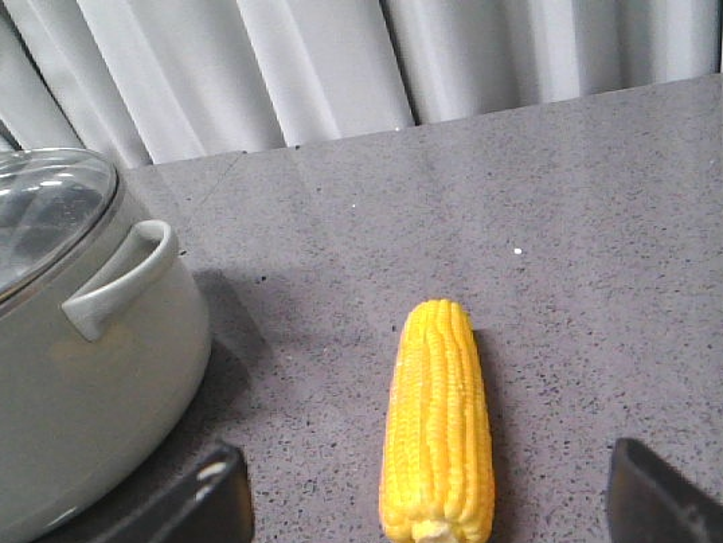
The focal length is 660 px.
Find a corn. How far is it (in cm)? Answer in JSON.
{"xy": [436, 471], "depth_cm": 27.9}
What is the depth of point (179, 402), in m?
0.409
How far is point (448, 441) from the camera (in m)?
0.293
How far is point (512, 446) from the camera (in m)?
0.339
